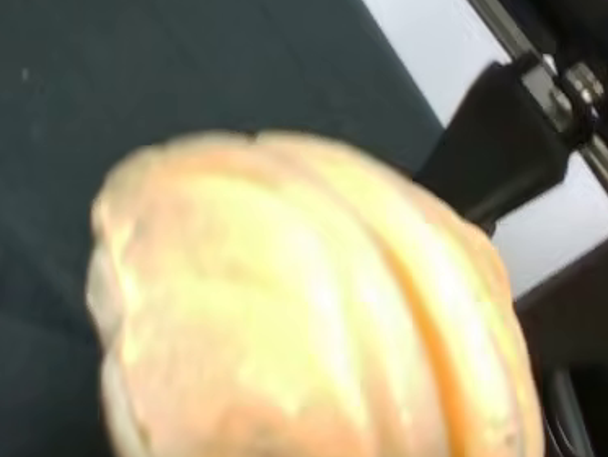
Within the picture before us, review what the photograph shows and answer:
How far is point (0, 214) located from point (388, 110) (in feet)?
1.241

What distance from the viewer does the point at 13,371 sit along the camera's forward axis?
1.339ft

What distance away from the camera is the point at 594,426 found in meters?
0.473

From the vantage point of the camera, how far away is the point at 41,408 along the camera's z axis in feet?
1.350

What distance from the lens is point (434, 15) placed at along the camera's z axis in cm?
78.7

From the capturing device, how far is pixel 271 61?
644mm

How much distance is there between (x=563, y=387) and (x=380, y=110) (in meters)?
0.313

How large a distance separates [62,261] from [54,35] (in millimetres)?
125

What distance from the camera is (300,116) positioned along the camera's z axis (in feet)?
2.119

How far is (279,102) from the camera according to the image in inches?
24.96

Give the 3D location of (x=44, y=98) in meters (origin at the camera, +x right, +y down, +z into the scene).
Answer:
(-0.127, -0.063, 0.477)

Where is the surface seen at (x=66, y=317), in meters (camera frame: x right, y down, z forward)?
(-0.106, 0.039, 0.438)

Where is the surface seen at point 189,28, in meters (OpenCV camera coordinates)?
(-0.069, -0.120, 0.589)

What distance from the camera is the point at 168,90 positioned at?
1.808 feet

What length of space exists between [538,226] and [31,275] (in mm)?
538

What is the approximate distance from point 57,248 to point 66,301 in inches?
0.99

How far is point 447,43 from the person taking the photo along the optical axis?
2.609 ft
